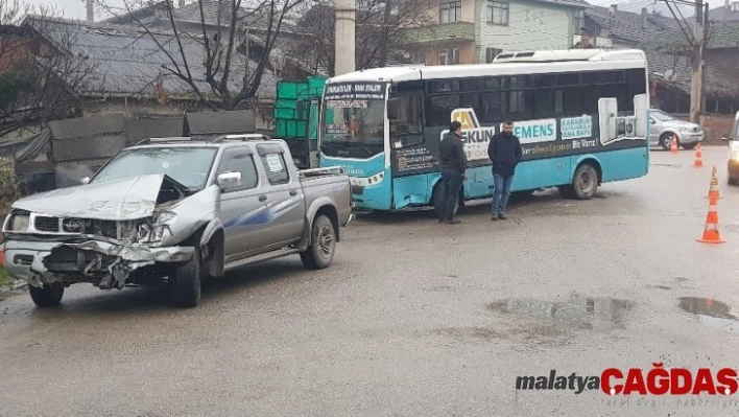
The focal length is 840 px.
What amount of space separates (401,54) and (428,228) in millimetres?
19117

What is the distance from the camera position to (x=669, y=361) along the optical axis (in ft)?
23.0

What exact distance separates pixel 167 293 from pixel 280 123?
13.0 meters

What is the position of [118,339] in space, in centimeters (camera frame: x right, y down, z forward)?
(-231, 120, 778)

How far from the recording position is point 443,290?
10.0 metres

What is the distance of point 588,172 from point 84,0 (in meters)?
12.4

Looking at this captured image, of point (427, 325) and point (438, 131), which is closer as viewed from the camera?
point (427, 325)

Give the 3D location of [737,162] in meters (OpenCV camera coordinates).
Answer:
(9.54, -1.19, 21.89)

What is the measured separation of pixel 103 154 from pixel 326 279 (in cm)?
1120

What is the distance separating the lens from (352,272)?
11.4 m

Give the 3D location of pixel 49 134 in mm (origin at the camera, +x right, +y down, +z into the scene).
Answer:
(-7399, -1714, 19531)

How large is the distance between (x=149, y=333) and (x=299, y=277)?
3.37 m

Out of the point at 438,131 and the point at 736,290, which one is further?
the point at 438,131

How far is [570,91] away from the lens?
18.9 m

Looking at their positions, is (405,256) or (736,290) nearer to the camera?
(736,290)

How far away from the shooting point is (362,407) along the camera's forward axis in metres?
5.83

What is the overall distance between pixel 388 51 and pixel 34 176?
1508 centimetres

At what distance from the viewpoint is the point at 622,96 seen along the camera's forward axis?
781 inches

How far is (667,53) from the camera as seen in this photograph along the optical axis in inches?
2235

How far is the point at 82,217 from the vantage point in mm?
8422

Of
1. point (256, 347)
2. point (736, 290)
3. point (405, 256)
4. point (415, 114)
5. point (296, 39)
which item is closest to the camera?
point (256, 347)

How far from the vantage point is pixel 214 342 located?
7.63 meters

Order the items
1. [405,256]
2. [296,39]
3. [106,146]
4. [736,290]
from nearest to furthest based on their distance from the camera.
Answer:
[736,290] → [405,256] → [106,146] → [296,39]
